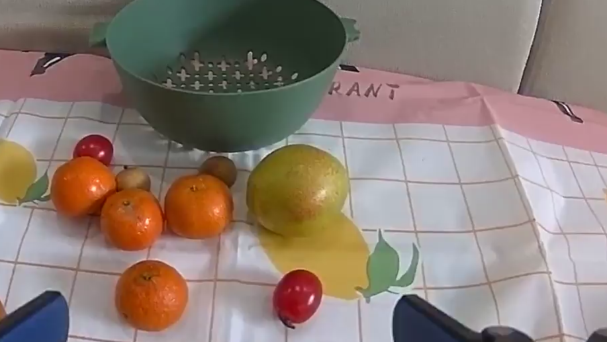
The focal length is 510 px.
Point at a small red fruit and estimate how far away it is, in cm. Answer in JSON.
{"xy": [297, 294], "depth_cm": 30.7}
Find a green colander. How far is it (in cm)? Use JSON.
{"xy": [226, 66], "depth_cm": 50.1}
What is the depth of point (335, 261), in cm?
34.7
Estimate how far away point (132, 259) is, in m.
0.346
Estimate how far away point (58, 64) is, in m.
0.491
